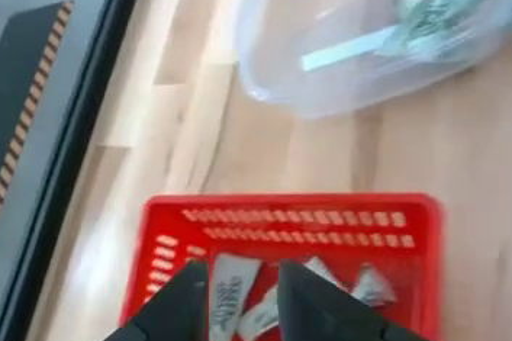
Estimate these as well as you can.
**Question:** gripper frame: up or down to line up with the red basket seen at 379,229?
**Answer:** down

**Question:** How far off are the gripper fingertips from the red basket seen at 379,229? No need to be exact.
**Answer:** approx. 13 cm

